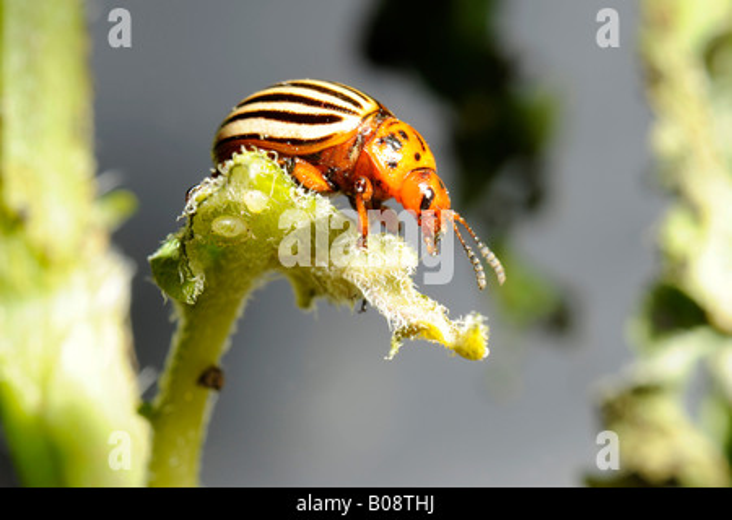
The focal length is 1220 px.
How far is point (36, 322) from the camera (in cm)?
4.8
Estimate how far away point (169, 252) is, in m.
0.038
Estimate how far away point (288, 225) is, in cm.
3.8
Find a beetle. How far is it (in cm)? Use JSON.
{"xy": [350, 155], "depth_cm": 4.8}
